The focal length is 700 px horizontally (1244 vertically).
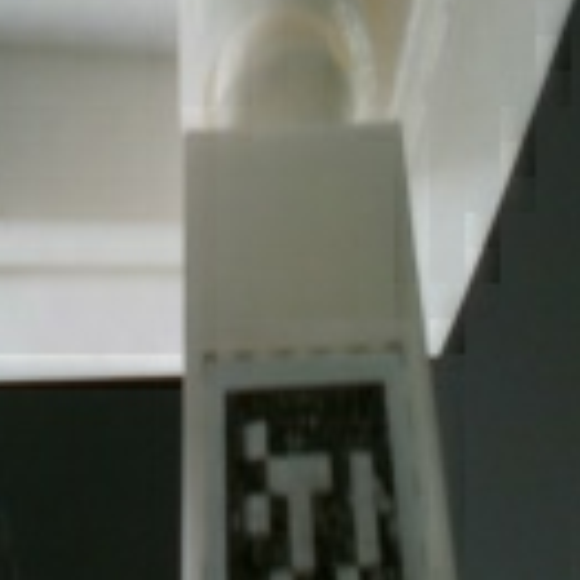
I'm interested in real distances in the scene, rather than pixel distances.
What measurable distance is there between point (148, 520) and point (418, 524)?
17.7cm

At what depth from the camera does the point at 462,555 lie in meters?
0.290

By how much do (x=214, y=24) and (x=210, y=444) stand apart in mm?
40

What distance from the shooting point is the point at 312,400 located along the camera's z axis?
8.6 cm

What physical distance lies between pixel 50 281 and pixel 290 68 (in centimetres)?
5.6

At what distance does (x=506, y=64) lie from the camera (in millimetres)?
117

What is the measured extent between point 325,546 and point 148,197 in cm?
6.3

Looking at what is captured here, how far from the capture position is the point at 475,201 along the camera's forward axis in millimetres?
134

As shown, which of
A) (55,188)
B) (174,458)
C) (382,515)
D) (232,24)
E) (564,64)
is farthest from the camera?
(174,458)

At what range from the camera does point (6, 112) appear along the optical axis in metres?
0.131

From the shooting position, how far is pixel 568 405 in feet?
0.783

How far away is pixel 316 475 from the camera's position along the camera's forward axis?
8.4 cm

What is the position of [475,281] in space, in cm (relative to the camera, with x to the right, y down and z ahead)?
(5.2, -0.2, 19.8)

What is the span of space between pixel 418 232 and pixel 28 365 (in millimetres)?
80

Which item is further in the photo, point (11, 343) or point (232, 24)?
point (11, 343)

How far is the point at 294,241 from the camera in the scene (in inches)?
3.62

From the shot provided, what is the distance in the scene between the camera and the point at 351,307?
90 mm

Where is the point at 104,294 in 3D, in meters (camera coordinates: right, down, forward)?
(-0.036, 0.001, 0.135)

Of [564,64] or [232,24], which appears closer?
[232,24]

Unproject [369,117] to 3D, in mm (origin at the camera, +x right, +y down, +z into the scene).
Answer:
(13, -16, 115)

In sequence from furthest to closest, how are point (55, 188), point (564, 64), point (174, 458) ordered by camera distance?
point (174, 458) > point (564, 64) > point (55, 188)

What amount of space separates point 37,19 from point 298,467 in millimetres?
81

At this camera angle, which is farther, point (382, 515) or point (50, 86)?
point (50, 86)
